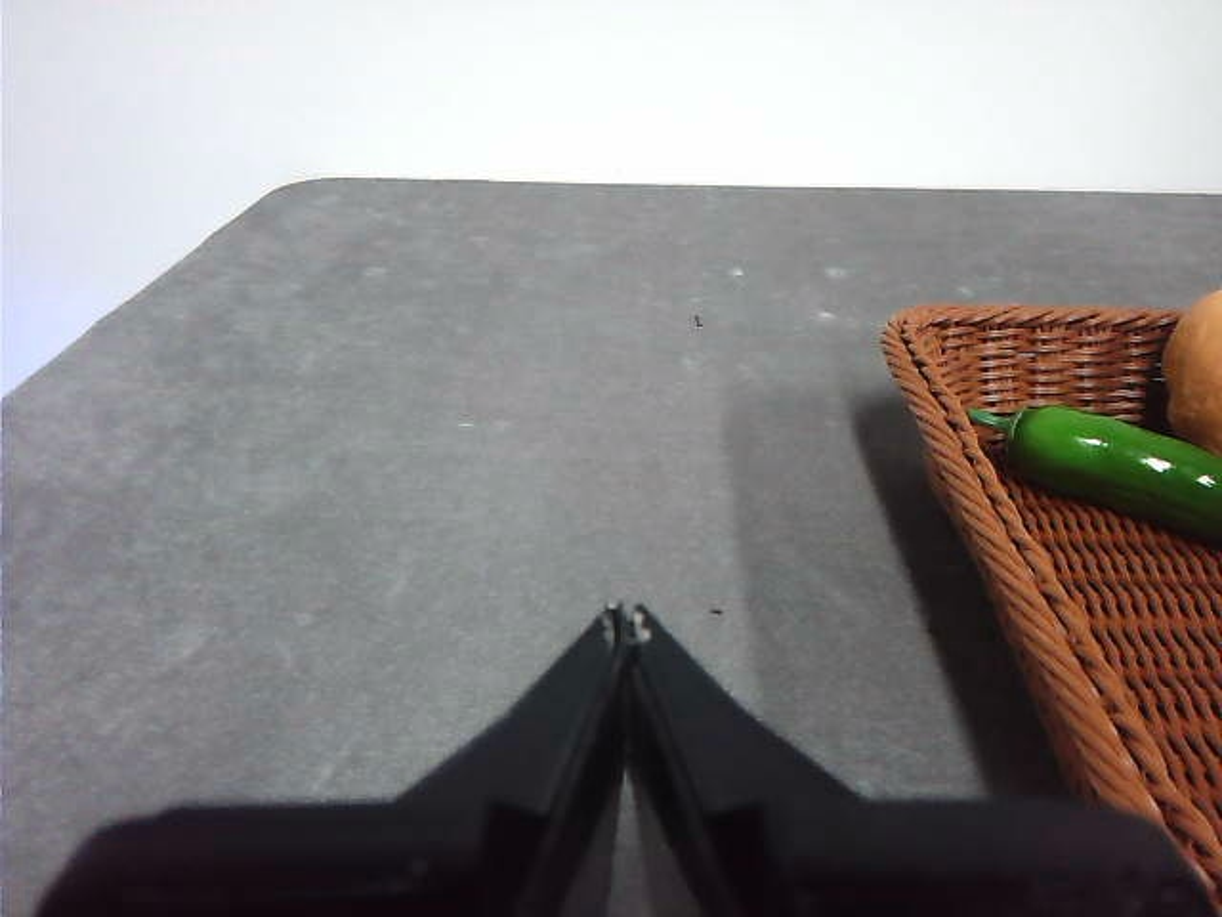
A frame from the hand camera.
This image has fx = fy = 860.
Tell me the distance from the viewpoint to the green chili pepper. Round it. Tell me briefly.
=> Relative to the camera, the green chili pepper sits at a depth of 31 centimeters.
